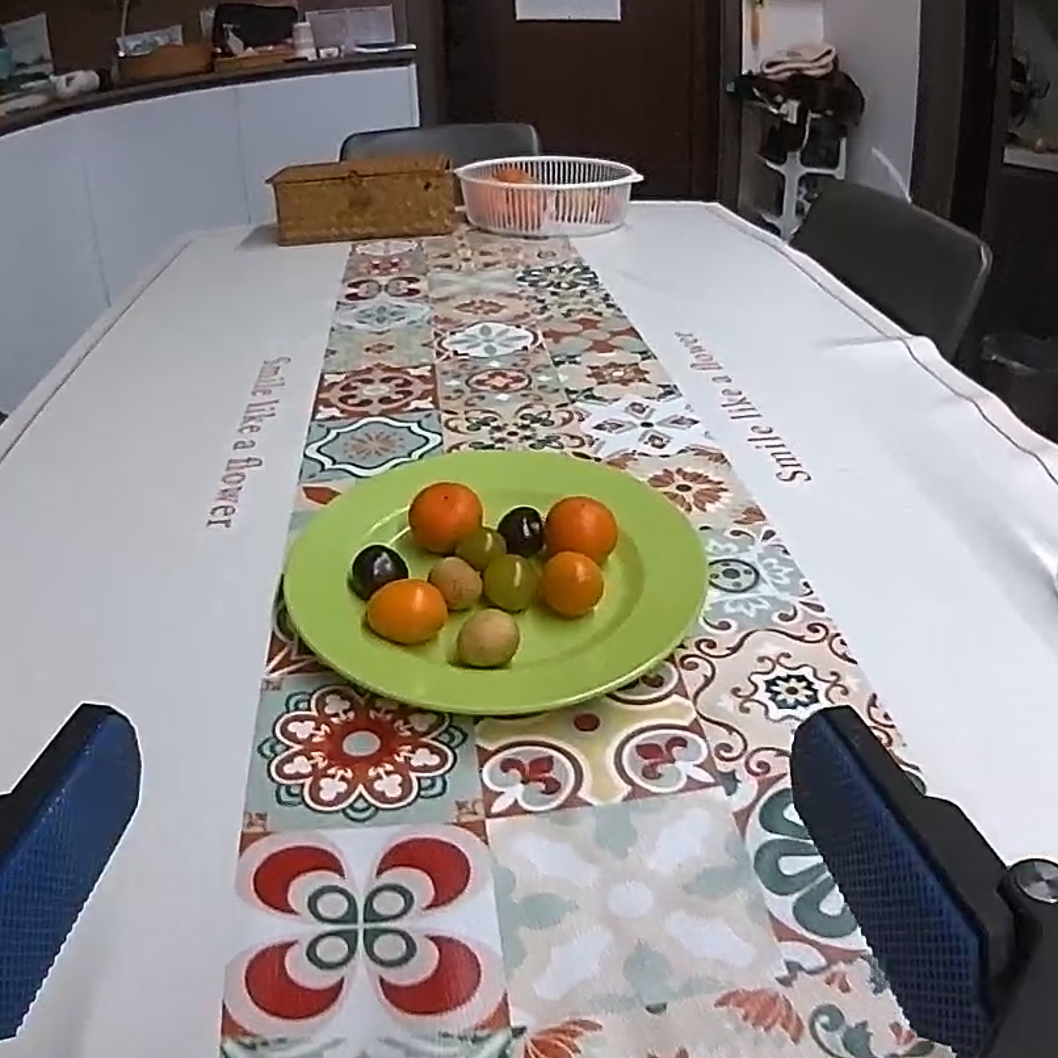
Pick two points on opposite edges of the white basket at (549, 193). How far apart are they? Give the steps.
Real size ≈ 23.6 cm
Opposite edges: (462, 196), (630, 196)
Size in pixels = 630 - 462 = 168 px
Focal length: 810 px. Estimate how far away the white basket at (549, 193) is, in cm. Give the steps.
Distance = focal length × real size / size in pixels = 810 × 23.6 / 168 = 113.8 cm
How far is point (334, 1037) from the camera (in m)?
0.223
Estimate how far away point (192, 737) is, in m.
0.344
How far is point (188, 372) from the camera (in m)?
0.719
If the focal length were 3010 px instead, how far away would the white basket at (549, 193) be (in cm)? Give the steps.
Distance = focal length × real size / size in pixels = 3010 × 23.6 / 168 = 422.8 cm
